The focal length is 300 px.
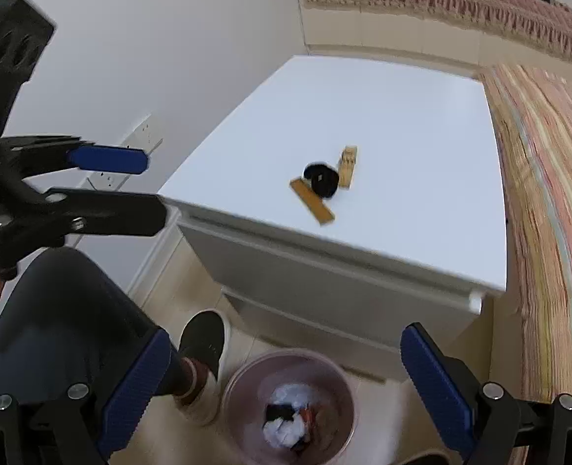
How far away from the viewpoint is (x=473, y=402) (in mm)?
63

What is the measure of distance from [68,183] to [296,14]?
4.926 ft

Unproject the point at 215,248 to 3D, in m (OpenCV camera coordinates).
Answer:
(-0.083, 0.019, 0.353)

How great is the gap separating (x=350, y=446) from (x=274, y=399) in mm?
193

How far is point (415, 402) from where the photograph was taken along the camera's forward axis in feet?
1.755

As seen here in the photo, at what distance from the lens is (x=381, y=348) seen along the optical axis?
0.393 meters

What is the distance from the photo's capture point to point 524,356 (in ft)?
0.945

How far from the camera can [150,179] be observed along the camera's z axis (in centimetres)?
76.6

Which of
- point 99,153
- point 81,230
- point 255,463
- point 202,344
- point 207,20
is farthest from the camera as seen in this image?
point 207,20

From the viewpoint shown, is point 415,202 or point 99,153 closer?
point 99,153

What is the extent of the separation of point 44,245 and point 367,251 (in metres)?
0.211

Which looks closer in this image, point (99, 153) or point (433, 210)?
point (99, 153)

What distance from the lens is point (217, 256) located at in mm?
369

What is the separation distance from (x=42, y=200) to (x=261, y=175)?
23.0 centimetres

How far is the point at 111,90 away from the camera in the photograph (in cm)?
56.8

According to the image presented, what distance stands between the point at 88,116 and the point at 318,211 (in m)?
0.586

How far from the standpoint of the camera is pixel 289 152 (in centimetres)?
31.7

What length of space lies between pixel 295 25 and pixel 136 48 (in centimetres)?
115.2

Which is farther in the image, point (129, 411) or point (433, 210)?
point (433, 210)

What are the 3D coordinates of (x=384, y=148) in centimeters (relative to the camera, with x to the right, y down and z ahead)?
(10.4, -9.0, 30.2)

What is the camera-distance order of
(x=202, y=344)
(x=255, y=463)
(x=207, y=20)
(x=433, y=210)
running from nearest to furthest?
(x=433, y=210) → (x=255, y=463) → (x=202, y=344) → (x=207, y=20)

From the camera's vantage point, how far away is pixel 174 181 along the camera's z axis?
1.049ft

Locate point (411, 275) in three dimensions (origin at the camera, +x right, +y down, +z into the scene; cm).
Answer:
(10.5, 3.5, 23.7)
